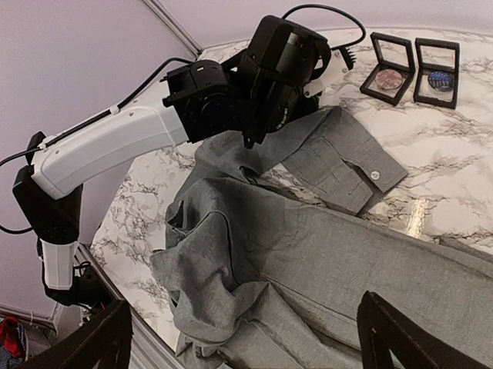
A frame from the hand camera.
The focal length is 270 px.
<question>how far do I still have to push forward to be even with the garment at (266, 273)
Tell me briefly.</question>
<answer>0.190 m along the approach axis.</answer>
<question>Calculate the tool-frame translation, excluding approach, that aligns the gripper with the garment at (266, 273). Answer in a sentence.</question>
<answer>Move the gripper 0.034 m to the right and 0.169 m down.</answer>
